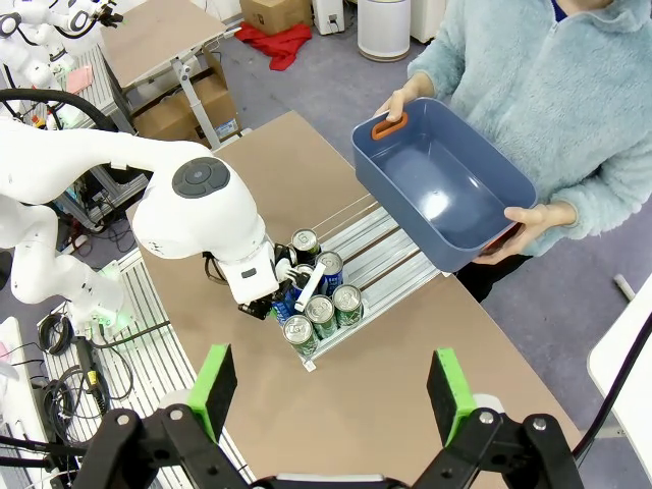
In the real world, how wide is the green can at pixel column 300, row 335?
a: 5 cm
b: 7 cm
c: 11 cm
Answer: a: 5 cm
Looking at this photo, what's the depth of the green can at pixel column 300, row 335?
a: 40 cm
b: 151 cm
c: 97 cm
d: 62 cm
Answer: d: 62 cm
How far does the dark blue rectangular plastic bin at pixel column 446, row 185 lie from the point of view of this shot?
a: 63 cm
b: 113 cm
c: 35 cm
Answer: a: 63 cm
